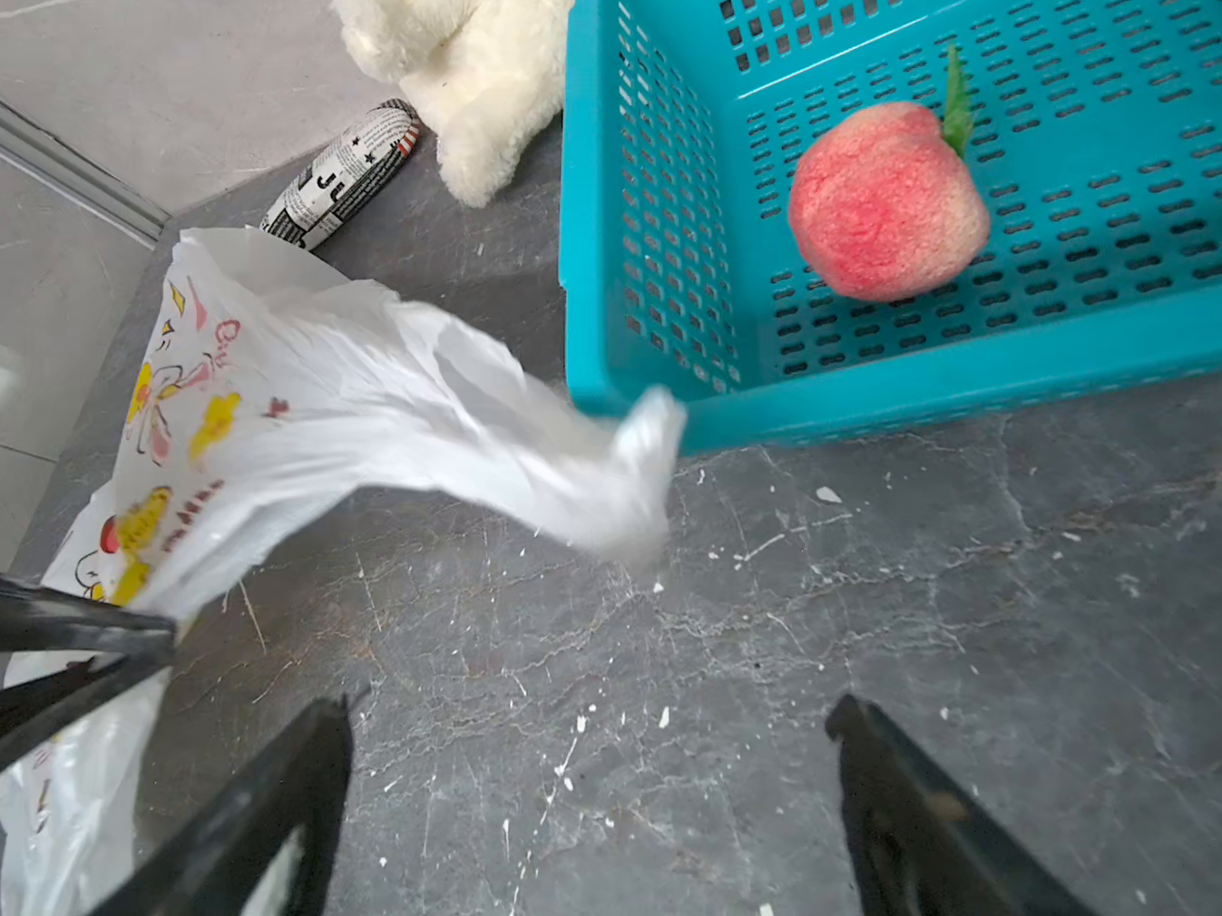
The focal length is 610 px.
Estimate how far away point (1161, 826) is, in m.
0.164
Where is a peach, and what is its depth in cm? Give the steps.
Location: (888, 214)
Endpoints: (841, 123), (923, 291)
Size in pixels = √((923 - 841)² + (291 - 123)²) = 187 px
Real size ≈ 6.4 cm
Depth = focal length · real size / size in pixels = 610 · 6.4 / 187 = 20.9 cm
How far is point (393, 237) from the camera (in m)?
0.456
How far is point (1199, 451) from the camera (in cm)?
19.1
